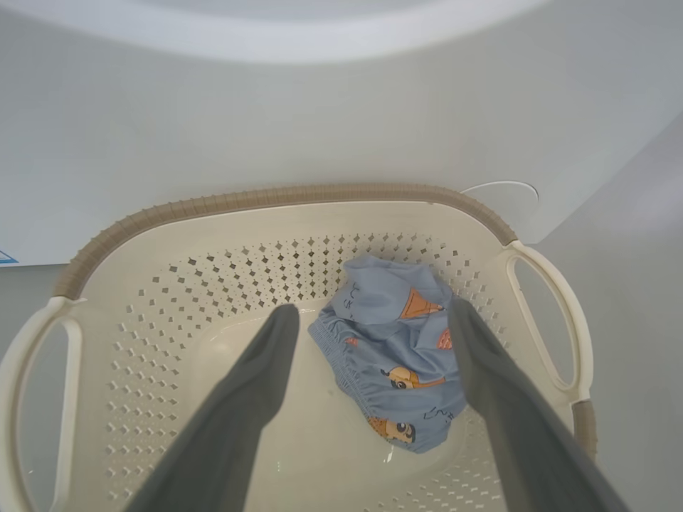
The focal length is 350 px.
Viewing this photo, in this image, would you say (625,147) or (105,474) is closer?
(105,474)

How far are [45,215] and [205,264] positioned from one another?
12.8 centimetres

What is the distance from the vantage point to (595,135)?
0.253 meters

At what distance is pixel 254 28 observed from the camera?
191 mm

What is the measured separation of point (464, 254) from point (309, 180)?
140 mm

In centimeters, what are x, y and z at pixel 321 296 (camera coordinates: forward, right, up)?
(36.1, -1.9, -4.2)

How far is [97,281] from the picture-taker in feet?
0.761

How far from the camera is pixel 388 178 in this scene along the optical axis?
27.7 centimetres

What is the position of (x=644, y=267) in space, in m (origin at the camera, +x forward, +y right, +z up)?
(0.391, 0.383, -0.014)

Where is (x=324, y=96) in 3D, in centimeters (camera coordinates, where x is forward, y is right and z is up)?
(21.4, -0.9, 9.5)

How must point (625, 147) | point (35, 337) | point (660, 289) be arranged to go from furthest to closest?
1. point (660, 289)
2. point (625, 147)
3. point (35, 337)

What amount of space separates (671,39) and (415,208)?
0.624ft

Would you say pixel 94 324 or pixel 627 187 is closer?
pixel 94 324

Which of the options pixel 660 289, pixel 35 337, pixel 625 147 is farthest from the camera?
pixel 660 289

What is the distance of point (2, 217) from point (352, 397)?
1.035ft

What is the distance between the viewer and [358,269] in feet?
0.903

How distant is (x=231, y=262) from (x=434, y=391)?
0.194 meters

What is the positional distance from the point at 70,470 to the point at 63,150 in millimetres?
186

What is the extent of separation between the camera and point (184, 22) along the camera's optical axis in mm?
185

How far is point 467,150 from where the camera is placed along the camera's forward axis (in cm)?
25.9

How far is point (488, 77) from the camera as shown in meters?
0.206

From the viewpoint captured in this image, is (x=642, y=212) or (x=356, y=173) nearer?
(x=356, y=173)

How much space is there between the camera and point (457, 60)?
0.641 ft
